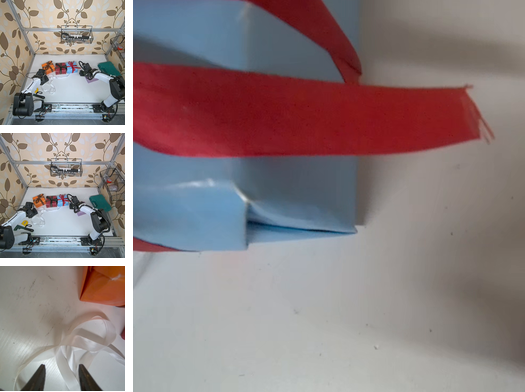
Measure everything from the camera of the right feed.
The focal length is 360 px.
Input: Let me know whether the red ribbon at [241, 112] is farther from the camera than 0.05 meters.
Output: yes
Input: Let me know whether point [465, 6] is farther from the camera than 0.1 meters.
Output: yes
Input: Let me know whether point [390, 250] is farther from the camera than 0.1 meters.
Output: yes
